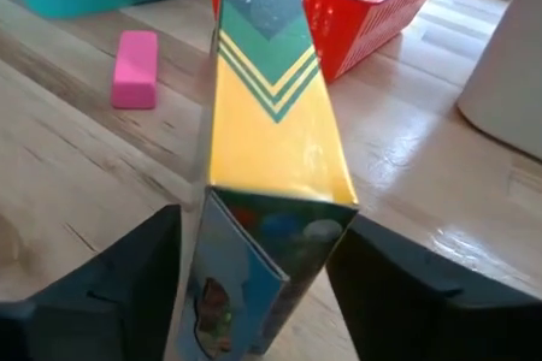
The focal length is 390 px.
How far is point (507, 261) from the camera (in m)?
0.152
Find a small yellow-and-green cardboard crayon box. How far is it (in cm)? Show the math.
Location: (275, 138)
Opposite edges: (208, 169), (354, 187)
Span in the image = √((354 − 208)² + (187 − 169)²) = 147 px
Real span ≈ 2.6 cm
Distance from the camera = focal length × real span / span in the image = 390 × 2.6 / 147 = 6.9 cm
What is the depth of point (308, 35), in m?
0.108
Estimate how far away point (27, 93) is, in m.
0.196
